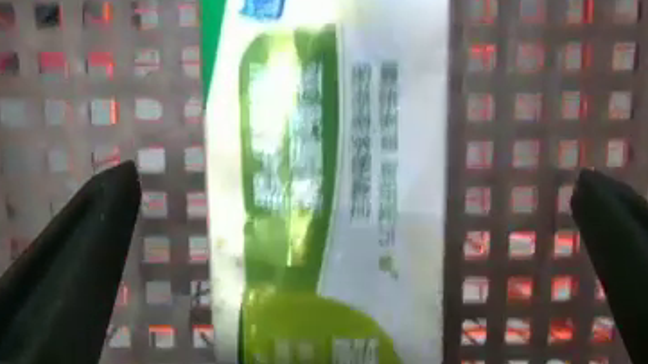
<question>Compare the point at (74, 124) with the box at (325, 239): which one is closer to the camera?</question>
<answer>box at (325, 239)</answer>
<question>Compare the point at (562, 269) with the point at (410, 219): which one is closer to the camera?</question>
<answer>point at (410, 219)</answer>
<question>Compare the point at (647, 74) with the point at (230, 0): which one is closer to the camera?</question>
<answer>point at (230, 0)</answer>
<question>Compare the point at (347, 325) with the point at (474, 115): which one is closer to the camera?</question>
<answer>point at (347, 325)</answer>
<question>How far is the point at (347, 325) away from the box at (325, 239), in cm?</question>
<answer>1.4</answer>
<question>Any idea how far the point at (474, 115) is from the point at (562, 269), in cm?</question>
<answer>4.5</answer>
